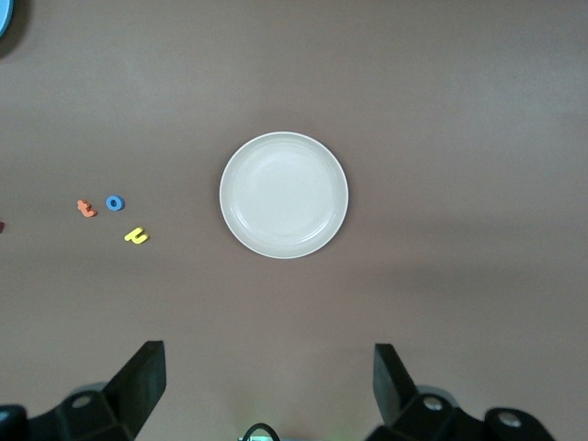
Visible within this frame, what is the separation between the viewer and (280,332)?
0.63 m

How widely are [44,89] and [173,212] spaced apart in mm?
270

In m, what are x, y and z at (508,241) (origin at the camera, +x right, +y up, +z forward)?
(0.349, -0.032, 0.580)

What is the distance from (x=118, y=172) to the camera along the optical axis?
1.882 ft

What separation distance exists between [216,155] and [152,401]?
465 mm

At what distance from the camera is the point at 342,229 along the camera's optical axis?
584 millimetres

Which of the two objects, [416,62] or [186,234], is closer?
[416,62]

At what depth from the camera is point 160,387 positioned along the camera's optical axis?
0.474 ft

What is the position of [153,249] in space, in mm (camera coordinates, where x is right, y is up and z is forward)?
(-242, -47, 603)

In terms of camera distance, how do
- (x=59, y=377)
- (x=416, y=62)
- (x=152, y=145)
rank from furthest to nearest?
(x=59, y=377) > (x=152, y=145) > (x=416, y=62)

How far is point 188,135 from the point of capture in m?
0.56

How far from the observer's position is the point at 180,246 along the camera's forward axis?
60.1cm

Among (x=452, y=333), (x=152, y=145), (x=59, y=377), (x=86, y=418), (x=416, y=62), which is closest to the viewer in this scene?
(x=86, y=418)

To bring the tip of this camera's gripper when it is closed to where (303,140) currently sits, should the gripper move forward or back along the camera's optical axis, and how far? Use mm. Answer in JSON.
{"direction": "forward", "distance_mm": 374}

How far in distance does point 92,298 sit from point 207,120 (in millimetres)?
377

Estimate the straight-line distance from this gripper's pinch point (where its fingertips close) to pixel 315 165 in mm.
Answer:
422

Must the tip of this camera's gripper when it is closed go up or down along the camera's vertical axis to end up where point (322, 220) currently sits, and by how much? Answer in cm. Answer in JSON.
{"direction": "up", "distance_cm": 6.3}

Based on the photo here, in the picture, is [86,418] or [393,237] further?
[393,237]

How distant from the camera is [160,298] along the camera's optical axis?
624 millimetres

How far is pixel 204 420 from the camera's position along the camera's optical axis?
0.68m

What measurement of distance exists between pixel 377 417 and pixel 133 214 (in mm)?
575

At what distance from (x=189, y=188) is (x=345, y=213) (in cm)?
25.6

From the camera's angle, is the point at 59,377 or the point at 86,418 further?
the point at 59,377

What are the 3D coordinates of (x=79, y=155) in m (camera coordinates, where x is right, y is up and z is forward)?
(-0.350, 0.107, 0.569)

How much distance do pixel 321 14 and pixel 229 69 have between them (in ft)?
0.51

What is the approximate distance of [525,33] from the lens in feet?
1.67

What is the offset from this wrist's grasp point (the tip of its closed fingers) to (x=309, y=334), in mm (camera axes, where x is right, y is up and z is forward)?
(34, -141, 467)
